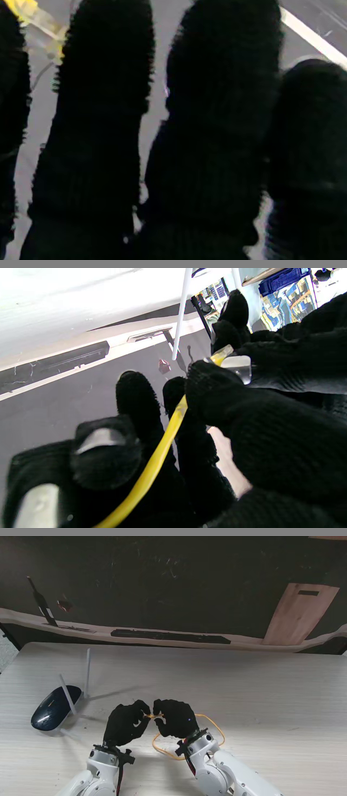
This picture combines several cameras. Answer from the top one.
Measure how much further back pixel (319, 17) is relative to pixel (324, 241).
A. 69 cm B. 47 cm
B.

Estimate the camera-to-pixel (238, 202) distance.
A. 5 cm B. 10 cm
B.

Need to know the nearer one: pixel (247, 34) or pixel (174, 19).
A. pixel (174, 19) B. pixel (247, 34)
B.

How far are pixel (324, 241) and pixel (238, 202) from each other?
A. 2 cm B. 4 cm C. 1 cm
A.

